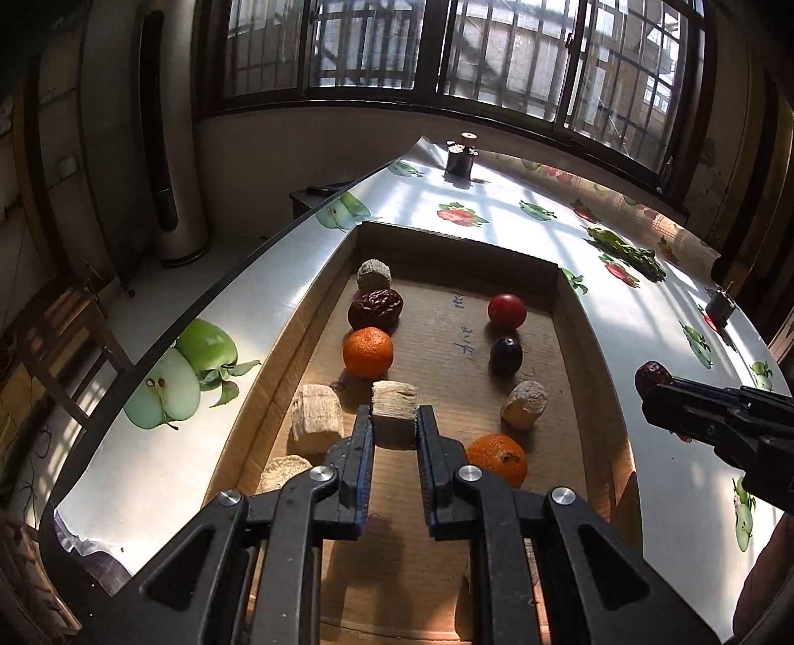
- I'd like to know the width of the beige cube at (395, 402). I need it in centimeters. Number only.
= 1.6
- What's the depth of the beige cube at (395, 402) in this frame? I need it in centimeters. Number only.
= 11.0
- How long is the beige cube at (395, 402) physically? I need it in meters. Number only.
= 0.026
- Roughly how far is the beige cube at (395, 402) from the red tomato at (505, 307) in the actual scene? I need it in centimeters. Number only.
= 14.4
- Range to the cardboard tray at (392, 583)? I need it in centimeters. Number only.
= 10.6
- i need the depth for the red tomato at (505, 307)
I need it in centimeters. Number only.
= 21.9
